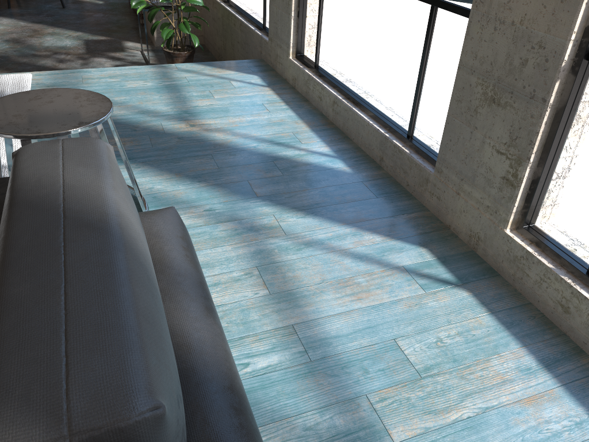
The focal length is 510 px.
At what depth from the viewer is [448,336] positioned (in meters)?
1.64

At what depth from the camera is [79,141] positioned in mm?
1130

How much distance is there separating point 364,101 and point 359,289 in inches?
53.9

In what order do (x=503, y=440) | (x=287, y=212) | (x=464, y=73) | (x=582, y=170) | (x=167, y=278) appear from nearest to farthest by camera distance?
(x=167, y=278)
(x=503, y=440)
(x=582, y=170)
(x=464, y=73)
(x=287, y=212)

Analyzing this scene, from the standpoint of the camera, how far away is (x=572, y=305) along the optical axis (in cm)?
163

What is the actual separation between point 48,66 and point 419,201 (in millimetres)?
4368

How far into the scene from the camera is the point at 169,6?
508cm

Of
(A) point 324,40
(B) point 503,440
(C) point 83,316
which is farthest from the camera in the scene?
(A) point 324,40

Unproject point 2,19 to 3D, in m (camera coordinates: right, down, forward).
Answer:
(-3.77, -2.60, 6.60)

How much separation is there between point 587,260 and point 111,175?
146cm

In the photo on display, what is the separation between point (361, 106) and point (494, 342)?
159 centimetres

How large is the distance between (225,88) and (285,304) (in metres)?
2.17

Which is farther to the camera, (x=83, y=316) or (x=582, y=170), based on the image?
(x=582, y=170)

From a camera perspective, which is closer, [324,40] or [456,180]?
[456,180]

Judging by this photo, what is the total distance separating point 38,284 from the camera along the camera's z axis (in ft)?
2.40

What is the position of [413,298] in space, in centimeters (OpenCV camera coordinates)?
(42, 27, 178)

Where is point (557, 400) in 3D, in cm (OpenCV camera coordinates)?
(75, 51, 145)

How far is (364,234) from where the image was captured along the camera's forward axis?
2.10 m

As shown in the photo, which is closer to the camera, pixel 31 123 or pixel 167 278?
pixel 167 278

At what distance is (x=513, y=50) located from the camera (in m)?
1.70

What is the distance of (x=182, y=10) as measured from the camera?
510 cm

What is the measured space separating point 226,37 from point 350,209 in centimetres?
345

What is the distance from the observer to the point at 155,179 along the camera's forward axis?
7.85 feet
